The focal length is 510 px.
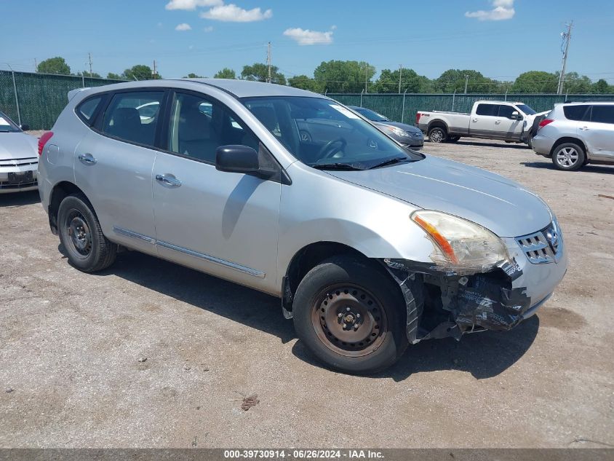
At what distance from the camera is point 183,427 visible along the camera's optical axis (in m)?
2.82

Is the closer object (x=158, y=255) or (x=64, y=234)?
(x=158, y=255)

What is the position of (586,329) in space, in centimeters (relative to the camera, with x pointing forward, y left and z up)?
(406, -225, -80)

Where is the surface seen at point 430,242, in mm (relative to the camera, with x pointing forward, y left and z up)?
(2943, -719, -72)

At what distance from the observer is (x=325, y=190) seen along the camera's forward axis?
327 centimetres

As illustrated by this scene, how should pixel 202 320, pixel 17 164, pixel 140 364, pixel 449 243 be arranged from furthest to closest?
1. pixel 17 164
2. pixel 202 320
3. pixel 140 364
4. pixel 449 243

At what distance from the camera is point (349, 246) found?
3.18 metres

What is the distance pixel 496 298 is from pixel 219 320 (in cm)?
218

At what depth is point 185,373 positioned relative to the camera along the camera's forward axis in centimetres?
335

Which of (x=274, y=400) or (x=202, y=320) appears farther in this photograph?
(x=202, y=320)

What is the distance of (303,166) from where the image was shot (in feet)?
11.3

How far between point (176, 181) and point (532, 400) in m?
2.91

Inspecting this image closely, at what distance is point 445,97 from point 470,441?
87.7ft

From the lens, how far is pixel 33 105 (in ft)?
65.0

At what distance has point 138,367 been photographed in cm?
341

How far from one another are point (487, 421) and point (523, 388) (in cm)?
49

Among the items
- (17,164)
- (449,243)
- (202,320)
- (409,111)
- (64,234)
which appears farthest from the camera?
(409,111)

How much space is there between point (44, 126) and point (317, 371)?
67.7 ft

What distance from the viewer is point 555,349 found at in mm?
3739

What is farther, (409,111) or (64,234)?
(409,111)

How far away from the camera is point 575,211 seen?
8364 millimetres

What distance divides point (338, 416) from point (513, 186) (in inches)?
89.9

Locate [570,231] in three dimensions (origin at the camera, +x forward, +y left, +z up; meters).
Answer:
(7.07, -3.69, -0.01)
